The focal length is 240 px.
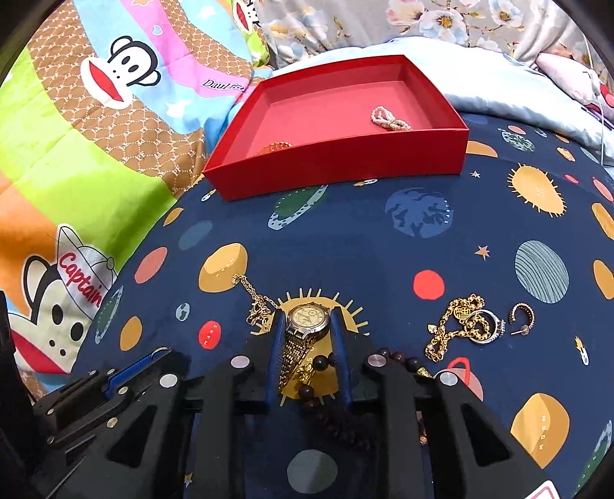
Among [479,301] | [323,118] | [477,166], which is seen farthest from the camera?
[323,118]

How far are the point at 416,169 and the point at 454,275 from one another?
0.335ft

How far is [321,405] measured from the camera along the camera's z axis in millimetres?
99

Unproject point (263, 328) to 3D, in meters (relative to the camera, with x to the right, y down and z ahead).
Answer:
(-0.027, 0.042, 0.136)

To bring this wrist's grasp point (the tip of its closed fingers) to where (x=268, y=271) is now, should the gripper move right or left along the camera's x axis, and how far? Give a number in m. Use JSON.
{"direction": "left", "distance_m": 0.029}

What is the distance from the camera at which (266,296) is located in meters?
0.15

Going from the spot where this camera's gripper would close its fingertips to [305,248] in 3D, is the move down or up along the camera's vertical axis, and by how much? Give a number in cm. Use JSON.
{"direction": "up", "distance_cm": 4.3}

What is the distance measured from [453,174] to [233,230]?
0.664 feet

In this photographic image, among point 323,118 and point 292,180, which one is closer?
point 292,180

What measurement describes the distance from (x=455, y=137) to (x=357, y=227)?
0.11 meters

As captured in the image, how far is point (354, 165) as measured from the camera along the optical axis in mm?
184

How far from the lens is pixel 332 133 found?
0.25 metres

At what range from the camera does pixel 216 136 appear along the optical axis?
358 millimetres

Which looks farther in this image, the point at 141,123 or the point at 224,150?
the point at 141,123

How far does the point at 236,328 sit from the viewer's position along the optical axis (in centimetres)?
14.1

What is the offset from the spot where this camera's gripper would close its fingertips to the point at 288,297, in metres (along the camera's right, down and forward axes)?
(-0.014, -0.012, 0.016)

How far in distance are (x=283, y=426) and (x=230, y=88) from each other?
601 mm

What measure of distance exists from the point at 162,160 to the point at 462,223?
15.74 inches

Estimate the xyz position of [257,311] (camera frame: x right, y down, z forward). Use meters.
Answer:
(-0.032, 0.033, 0.144)

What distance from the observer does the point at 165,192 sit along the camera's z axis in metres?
0.29

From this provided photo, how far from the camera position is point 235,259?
0.18 meters

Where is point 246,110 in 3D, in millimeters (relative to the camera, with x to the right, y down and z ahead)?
(-87, -206, 277)

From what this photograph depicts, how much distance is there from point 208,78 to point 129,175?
14.59 inches

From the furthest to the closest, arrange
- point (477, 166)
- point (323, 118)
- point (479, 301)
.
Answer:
point (323, 118)
point (477, 166)
point (479, 301)

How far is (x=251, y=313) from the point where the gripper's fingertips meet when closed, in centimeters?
4.1

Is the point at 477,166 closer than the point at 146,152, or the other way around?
the point at 477,166

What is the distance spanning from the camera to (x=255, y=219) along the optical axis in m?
0.20
